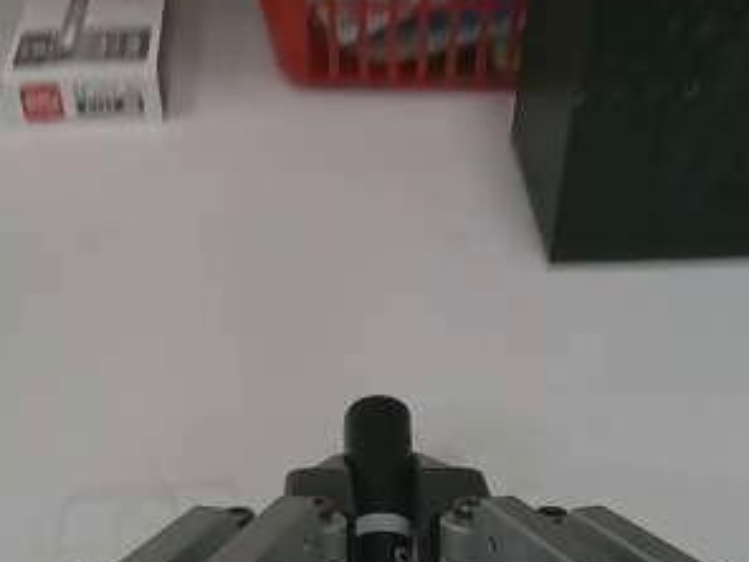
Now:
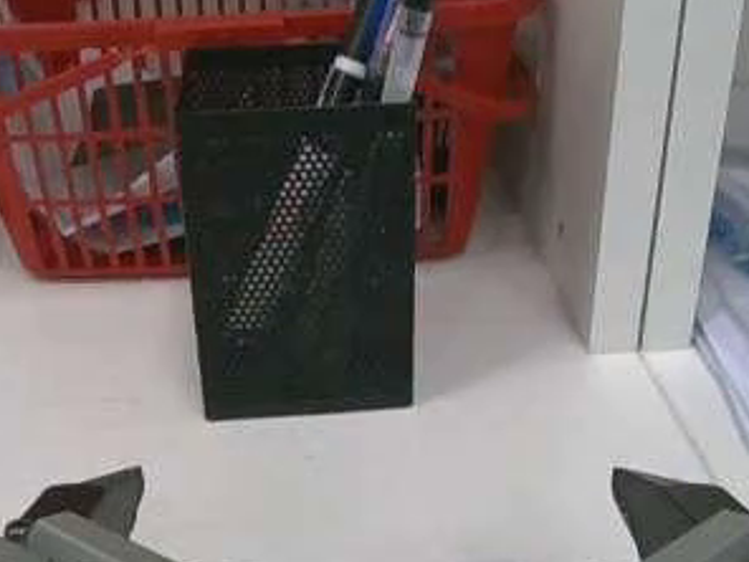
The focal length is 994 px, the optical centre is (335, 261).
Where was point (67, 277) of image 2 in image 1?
[334, 86]
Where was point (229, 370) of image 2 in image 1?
[588, 209]
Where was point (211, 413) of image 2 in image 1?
[555, 255]
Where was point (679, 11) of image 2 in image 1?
out of view
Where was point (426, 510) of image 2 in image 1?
out of view
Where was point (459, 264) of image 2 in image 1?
out of view
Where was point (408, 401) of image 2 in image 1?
out of view
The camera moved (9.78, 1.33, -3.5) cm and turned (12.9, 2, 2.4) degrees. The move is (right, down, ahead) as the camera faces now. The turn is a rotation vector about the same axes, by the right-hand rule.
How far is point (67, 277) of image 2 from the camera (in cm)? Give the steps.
Same point in image 1: (334, 86)
Lens distortion: small
Corrected for the turn = (334, 86) rotated by (-12.9, -2, -2.4) degrees = (297, 312)
Parallax in x = 297 − 67 = 230 px
Pixels from centre = 297 − 335 = -38 px
Depth = (focal length × move right − pixels from centre × move ahead) / parallax = (994 × 9.78 − (-38) × (-3.5)) / 230 = (9721.32 − 133) / 230 = 9588.32 / 230 = 41.7 cm
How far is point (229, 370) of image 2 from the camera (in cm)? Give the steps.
Same point in image 1: (588, 209)
Lens distortion: small
Corrected for the turn = (588, 209) rotated by (-12.9, -2, -2.4) degrees = (556, 424)
Parallax in x = 556 − 229 = 327 px
Pixels from centre = 556 − 335 = 221 px
Depth = (focal length × move right − pixels from centre × move ahead) / parallax = (994 × 9.78 − 221 × (-3.5)) / 327 = (9721.32 − (-773.5)) / 327 = 10494.82 / 327 = 32.1 cm
